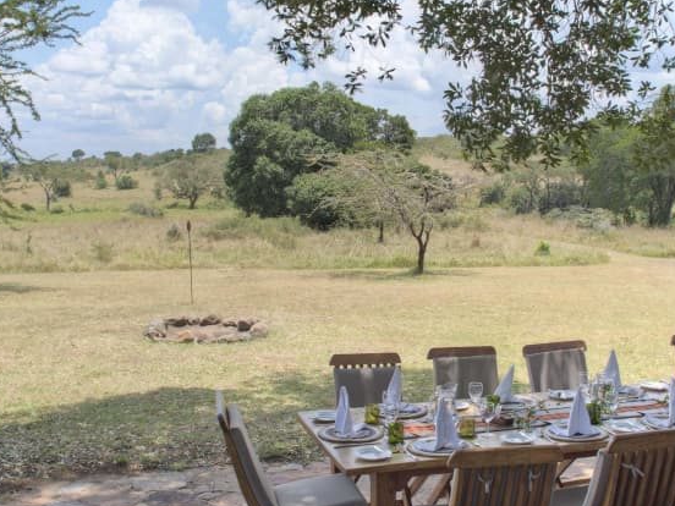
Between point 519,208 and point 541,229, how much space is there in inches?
479

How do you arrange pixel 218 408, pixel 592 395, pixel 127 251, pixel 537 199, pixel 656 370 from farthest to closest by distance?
pixel 537 199 → pixel 127 251 → pixel 656 370 → pixel 592 395 → pixel 218 408

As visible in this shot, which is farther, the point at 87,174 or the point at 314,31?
the point at 87,174

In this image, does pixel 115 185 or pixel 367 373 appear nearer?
pixel 367 373

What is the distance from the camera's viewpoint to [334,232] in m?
30.4

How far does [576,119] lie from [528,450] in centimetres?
374

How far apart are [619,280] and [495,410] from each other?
1670 cm

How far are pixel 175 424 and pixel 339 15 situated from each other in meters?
4.41

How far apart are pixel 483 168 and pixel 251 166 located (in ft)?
100

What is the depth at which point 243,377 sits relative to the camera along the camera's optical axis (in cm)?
1064

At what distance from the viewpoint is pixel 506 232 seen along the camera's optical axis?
31743mm

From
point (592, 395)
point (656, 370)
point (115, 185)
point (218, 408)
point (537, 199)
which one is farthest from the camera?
point (115, 185)

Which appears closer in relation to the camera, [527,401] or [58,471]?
[527,401]

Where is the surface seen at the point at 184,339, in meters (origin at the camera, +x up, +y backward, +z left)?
(-1.40, -13.23, 2.46)

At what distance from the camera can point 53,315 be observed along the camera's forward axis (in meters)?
15.7

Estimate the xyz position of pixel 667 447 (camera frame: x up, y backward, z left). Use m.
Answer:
(-0.91, -3.64, -1.54)

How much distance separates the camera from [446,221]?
2673 centimetres

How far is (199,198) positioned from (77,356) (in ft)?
120

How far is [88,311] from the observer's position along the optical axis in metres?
16.2

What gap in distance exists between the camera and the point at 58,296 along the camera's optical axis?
18.4 metres

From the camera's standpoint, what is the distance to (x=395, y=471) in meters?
4.01

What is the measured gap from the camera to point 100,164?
65933mm

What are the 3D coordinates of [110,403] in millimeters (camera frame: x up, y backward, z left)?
(-1704, -9261, 2534)
